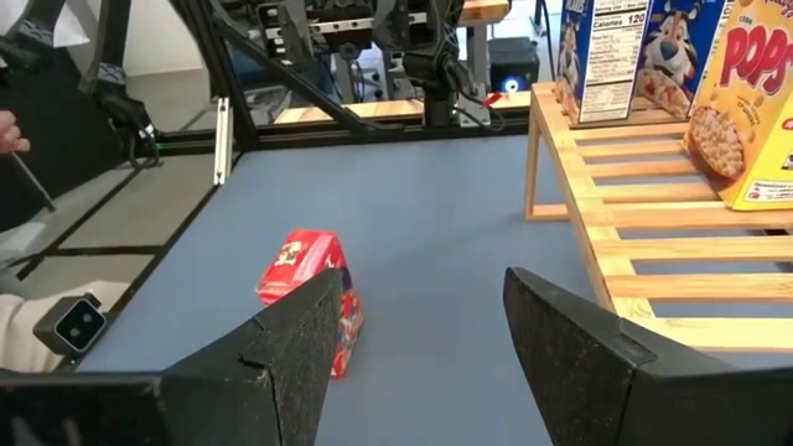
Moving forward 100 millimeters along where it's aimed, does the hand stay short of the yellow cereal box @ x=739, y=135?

yes

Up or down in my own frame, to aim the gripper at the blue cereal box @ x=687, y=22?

up

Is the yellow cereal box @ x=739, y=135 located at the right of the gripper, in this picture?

yes

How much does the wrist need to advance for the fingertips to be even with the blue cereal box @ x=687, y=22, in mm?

232 millimeters

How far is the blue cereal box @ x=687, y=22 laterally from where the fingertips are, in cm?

20.7 centimeters to the right

